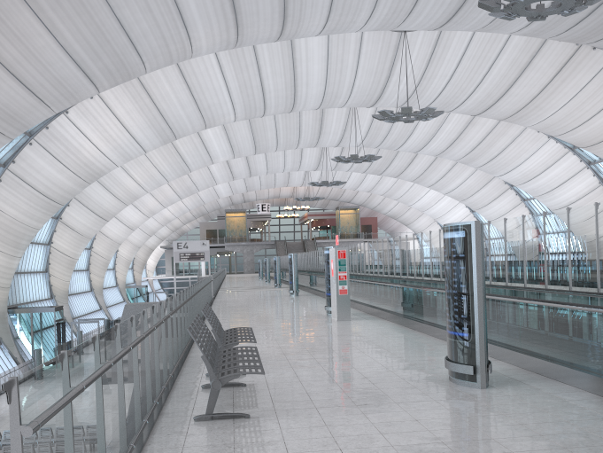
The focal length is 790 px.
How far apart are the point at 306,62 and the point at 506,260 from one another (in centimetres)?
3276

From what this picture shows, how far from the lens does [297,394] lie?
878cm

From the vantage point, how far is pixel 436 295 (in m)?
14.7

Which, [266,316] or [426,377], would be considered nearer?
[426,377]

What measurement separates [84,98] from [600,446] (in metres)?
31.4

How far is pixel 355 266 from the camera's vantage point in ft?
112

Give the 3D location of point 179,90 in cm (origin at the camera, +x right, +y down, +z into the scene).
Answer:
(-698, -776, 4586)

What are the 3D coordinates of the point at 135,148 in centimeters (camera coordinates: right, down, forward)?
(-1029, -481, 4953)

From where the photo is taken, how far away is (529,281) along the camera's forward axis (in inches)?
552

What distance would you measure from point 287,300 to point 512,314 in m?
21.0

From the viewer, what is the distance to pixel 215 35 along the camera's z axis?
3251 centimetres

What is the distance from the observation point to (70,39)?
1133 inches

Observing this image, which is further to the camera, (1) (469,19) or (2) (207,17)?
(1) (469,19)

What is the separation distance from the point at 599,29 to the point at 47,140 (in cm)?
2957

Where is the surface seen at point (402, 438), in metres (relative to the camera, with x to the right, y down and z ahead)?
(0.84, 1.75, 6.41)

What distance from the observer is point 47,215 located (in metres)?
49.9

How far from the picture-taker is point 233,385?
9.56m

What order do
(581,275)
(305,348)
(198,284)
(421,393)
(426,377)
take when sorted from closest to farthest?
(421,393) → (426,377) → (581,275) → (305,348) → (198,284)

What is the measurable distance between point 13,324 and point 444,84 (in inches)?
1266

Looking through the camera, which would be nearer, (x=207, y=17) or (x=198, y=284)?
(x=198, y=284)

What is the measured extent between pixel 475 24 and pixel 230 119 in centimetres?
2037

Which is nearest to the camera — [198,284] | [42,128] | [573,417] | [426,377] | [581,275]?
[573,417]

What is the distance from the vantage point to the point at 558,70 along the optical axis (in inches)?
1858
